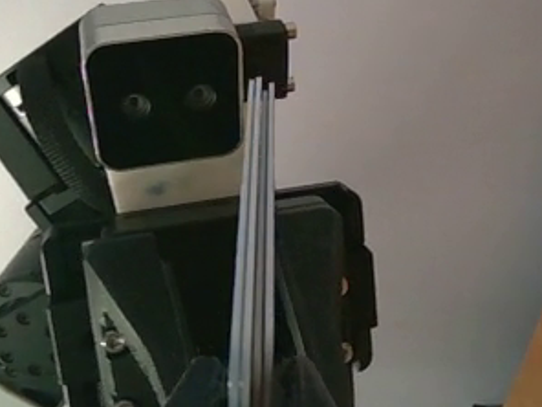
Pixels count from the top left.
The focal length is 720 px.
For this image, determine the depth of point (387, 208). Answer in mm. 688
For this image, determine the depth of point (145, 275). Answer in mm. 188
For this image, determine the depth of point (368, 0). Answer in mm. 619
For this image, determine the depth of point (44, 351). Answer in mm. 316
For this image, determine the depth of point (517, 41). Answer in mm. 624
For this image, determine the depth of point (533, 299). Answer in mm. 713
